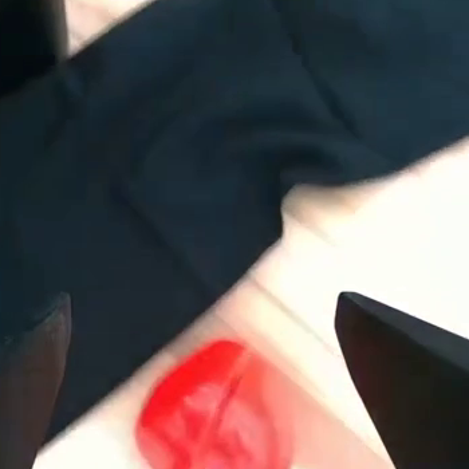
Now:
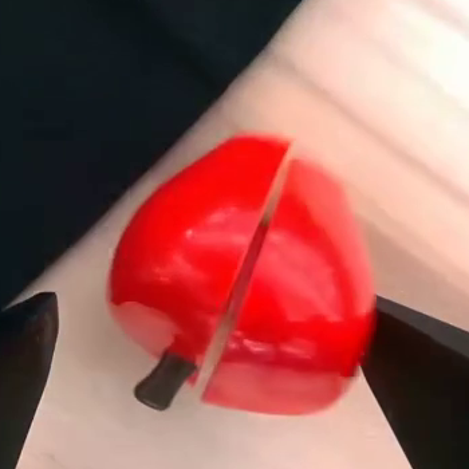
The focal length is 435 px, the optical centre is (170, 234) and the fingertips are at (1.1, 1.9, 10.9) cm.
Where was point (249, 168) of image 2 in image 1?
[222, 359]
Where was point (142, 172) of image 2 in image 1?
[160, 346]
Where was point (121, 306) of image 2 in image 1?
[143, 437]
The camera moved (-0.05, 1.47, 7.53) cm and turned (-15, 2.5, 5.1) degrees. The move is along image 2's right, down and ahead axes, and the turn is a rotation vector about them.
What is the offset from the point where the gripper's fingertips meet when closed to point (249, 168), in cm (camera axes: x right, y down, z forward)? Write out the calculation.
Match in image 1: (222, 359)
Lens distortion: small
Without the rotation = (222, 359) rotated by (15, -2.5, -5.1) degrees = (207, 238)
Parallax in y = 238 - 168 = 70 px
Pixels from centre = 238 - 234 = 4 px
Depth = (focal length * move down - pixels from centre * move ahead) / parallax = (435 * 1.47 - 4 * 7.53) / 70 = (639.45 - 30.12) / 70 = 609.33 / 70 = 8.7 cm
Right of the camera = (x - centre x) * depth / focal length = (249 - 170) * 8.7 / 435 = 1.6 cm
Down from the camera = (y - centre y) * depth / focal length = (168 - 234) * 8.7 / 435 = -1.3 cm
Offset = (right, down, depth) - fingertips = (1.6, -1.3, 8.7) - (1.1, 1.9, 10.9) = (0.5, -3.2, -2.2) cm
Is that point where the fingertips would close? no
